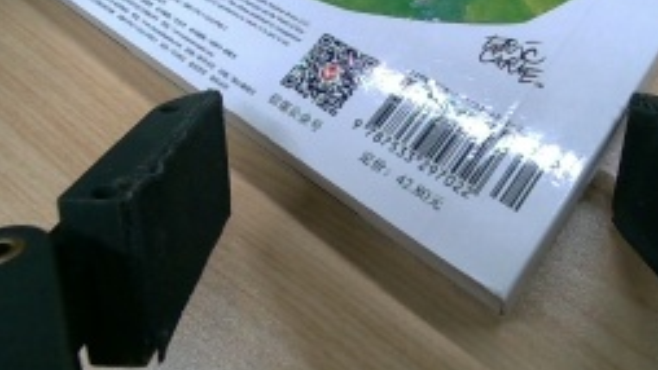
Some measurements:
Measuring distance in pixels from the image's bottom edge, which of the barcode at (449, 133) or the QR code is closer? -> the barcode
Which side of the barcode needs a block so the QR code can't slide sideways into it, left or right, from the camera's view? -> left
If this photo were mirrored left to right, would the barcode end up on the left half? -> yes
